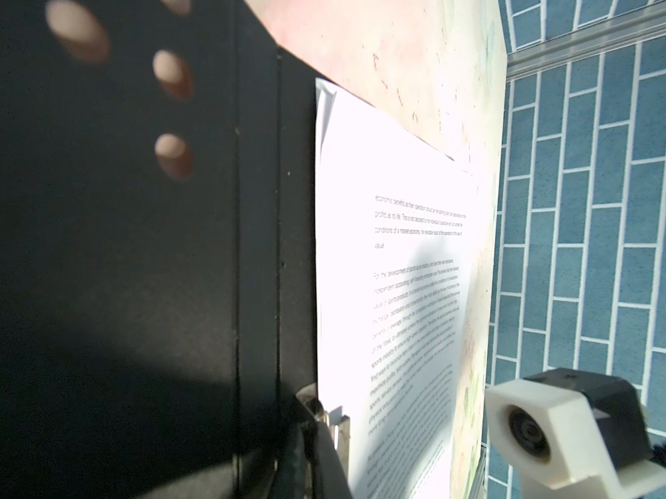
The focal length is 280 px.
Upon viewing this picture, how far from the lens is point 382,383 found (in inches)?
5.80

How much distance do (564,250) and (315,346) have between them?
0.634 meters

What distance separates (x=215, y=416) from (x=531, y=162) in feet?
2.302

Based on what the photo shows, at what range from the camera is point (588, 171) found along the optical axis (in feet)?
1.814

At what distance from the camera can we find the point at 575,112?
0.569m

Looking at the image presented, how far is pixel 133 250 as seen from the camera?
57 mm

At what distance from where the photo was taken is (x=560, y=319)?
1.844ft

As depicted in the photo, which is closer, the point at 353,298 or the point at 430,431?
the point at 353,298

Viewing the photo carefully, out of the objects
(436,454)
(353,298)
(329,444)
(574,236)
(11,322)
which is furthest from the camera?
(574,236)

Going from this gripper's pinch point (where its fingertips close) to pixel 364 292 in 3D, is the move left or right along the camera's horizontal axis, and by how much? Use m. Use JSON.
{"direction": "right", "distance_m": 0.024}

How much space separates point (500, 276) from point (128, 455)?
0.688 m

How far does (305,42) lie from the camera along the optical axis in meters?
0.099

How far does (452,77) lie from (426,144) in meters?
0.094

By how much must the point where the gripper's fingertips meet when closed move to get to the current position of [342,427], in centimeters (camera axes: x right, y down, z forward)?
(1.4, 1.3, 2.5)

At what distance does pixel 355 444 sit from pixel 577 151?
66.0 cm

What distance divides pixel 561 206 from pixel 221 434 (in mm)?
684

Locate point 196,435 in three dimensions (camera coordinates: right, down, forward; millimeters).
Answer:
(-35, 45, 66)

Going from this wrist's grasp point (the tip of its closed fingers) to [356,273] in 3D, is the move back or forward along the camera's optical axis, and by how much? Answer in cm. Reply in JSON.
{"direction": "forward", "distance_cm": 3.5}

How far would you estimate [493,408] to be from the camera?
11.7cm

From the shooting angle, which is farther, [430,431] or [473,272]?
[473,272]

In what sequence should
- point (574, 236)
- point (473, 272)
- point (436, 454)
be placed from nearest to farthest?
point (436, 454), point (473, 272), point (574, 236)

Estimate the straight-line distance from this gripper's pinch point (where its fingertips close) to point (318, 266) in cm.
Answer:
5.3

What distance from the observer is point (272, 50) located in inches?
3.43

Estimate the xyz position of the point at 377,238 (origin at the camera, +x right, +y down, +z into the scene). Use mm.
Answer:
(21, -4, 141)

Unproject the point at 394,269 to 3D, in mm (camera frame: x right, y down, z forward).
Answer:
(33, 11, 159)

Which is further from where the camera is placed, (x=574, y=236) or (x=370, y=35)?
(x=574, y=236)

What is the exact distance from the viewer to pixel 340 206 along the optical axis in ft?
0.376
